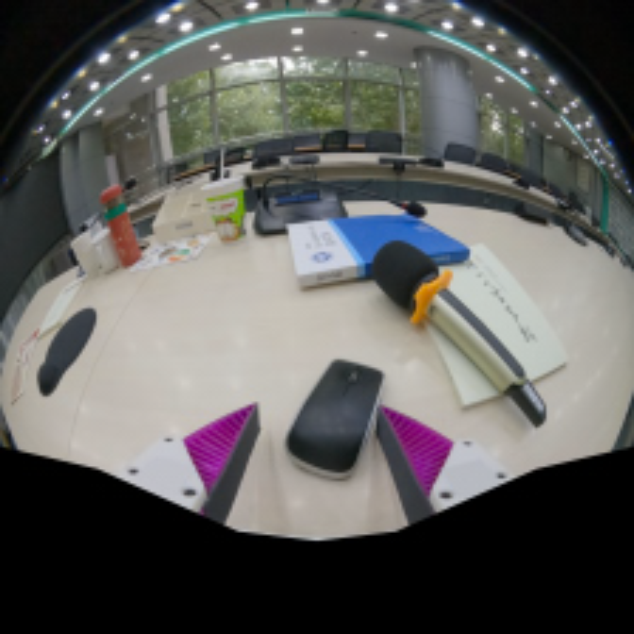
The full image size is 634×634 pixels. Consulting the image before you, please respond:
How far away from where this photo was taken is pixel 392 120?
394.8cm

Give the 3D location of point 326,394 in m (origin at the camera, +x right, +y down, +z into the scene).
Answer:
(0.008, 0.064, 0.194)

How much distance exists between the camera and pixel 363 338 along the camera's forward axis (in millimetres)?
273

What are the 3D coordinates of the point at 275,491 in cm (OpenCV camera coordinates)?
(-3.2, 13.7, 15.6)

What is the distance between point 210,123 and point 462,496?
567.8cm

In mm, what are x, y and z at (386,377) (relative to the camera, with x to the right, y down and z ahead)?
(68, 60, 232)

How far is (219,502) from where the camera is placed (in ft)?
0.24

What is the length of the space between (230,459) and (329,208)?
52.5 cm

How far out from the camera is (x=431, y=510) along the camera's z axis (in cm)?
5.7

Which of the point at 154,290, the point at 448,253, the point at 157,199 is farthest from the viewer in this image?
the point at 157,199

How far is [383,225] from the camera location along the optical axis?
449mm

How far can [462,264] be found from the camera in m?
0.36

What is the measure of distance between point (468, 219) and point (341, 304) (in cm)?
54.3

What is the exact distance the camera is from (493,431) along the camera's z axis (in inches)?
6.61

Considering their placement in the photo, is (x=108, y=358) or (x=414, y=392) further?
(x=108, y=358)

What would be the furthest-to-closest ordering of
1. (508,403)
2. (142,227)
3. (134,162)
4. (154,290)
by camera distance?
(134,162) → (142,227) → (154,290) → (508,403)

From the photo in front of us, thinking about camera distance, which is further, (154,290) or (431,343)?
(154,290)

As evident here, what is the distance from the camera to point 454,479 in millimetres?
69

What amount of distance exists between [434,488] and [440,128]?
4276 mm

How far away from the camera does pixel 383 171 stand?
4.730 feet

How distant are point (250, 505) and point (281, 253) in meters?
0.40

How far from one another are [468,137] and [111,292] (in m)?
4.35

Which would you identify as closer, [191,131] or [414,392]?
[414,392]
